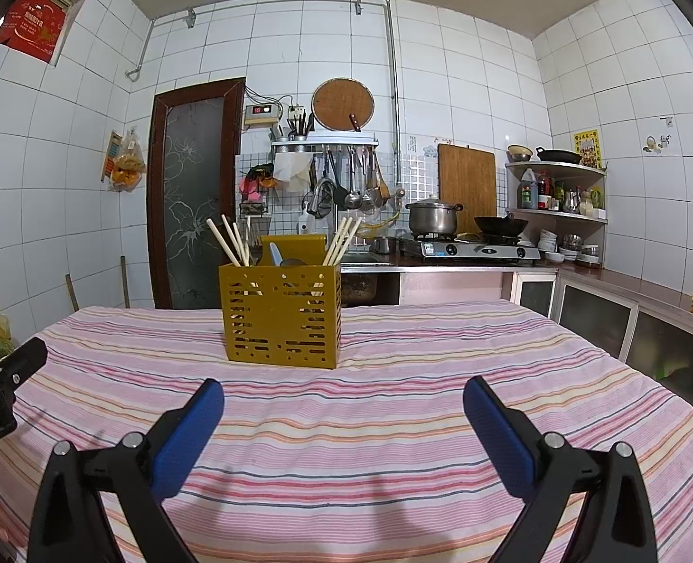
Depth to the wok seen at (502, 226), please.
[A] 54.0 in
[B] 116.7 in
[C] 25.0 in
A
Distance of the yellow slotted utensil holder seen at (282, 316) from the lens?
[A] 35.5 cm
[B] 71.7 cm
A
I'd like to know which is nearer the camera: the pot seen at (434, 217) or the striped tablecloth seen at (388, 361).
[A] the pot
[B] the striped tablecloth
B
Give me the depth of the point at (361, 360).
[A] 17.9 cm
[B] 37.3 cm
B
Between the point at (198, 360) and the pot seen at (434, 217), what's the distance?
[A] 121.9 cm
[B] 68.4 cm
A
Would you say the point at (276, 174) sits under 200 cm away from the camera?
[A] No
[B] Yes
B
